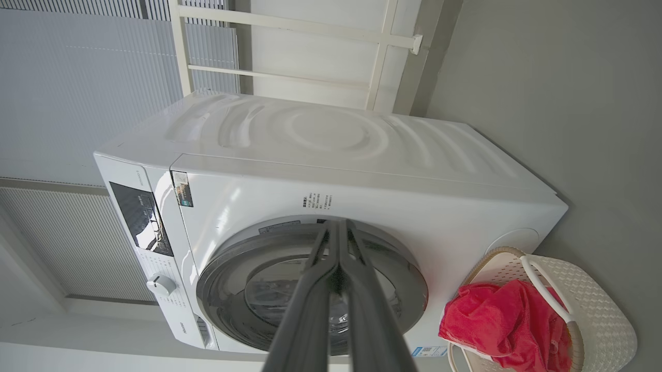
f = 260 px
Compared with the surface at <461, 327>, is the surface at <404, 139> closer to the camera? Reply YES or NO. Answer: NO
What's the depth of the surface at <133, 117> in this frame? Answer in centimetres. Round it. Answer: 117cm
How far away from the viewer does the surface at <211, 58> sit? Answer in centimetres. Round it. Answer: 109cm
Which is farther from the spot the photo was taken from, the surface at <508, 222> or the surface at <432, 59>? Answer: the surface at <432, 59>
